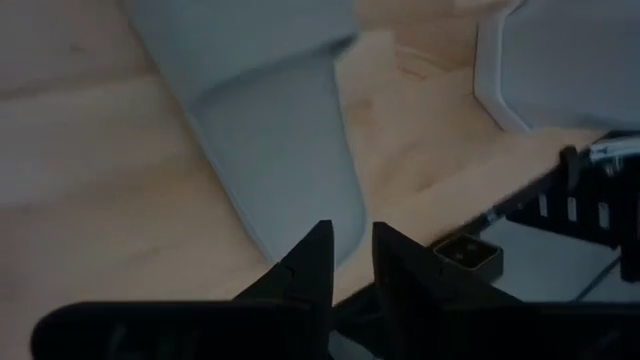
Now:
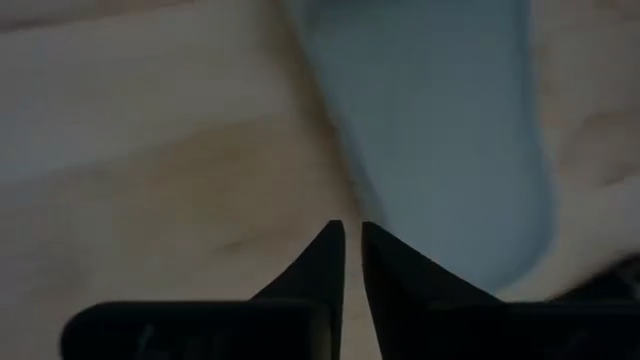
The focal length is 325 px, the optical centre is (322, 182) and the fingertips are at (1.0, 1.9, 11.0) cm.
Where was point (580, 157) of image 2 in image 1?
[396, 174]
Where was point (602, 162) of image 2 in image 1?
[412, 176]
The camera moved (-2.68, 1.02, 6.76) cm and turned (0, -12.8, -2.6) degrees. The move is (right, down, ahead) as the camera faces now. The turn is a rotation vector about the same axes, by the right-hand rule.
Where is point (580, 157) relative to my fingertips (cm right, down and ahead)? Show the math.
Same point in image 1: (396, 174)
Lens distortion: small
With the camera's turn undone = (396, 174) rotated by (0, 12.8, 2.6) degrees = (478, 179)
Disparity in x = 478 - 580 = -102 px
Pixels from centre = 478 - 322 = 156 px
Depth = (focal length * move right - pixels from centre * move ahead) / disparity = (325 * (-2.68) - 156 * 6.76) / (-102) = (-871 - 1054.56) / (-102) = -1925.56 / (-102) = 18.9 cm
Right of the camera: about 15.3 cm
Down from the camera: about -1.5 cm
From the fingertips = (right, down, depth) - fingertips = (15.3, -1.5, 18.9) - (1.0, 1.9, 11.0) = (14.3, -3.4, 7.9) cm
Between the fingers? no
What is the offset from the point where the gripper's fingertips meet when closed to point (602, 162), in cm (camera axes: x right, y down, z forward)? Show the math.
Same point in image 1: (412, 176)
Lens distortion: small
With the camera's turn undone = (412, 176) rotated by (0, 12.8, 2.6) degrees = (497, 182)
Disparity in x = 497 - 602 = -105 px
Pixels from centre = 497 - 322 = 175 px
Depth = (focal length * move right - pixels from centre * move ahead) / disparity = (325 * (-2.68) - 175 * 6.76) / (-105) = (-871 - 1183) / (-105) = -2054 / (-105) = 19.6 cm
Right of the camera: about 17.2 cm
Down from the camera: about -1.2 cm
From the fingertips = (right, down, depth) - fingertips = (17.2, -1.2, 19.6) - (1.0, 1.9, 11.0) = (16.2, -3.1, 8.6) cm
Between the fingers? no
